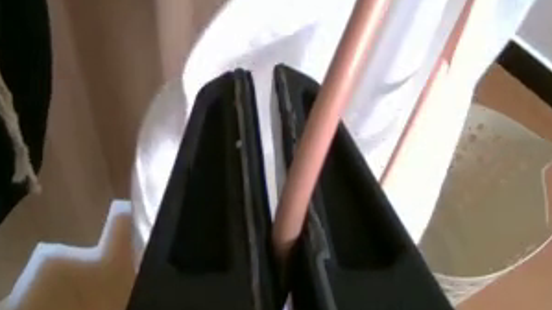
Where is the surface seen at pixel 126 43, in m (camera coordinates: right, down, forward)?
(-0.225, -0.169, 0.879)

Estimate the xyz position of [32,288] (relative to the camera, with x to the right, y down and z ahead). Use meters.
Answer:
(-0.491, 0.269, 1.186)

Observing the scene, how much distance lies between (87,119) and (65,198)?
22.2 centimetres

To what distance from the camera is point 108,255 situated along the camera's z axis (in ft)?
4.094

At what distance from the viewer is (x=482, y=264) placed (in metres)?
1.076

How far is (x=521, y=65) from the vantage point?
1493 millimetres

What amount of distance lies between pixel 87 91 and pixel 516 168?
0.757m

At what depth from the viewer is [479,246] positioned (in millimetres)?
1126

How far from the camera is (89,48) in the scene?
0.850 meters

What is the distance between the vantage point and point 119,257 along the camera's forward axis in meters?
1.246

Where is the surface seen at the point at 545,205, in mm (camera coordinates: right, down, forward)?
(437, 80, 1036)

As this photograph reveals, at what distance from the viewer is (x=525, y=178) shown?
1.098 metres

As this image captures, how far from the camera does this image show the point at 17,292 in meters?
1.180

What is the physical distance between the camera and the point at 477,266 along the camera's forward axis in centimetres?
108.8
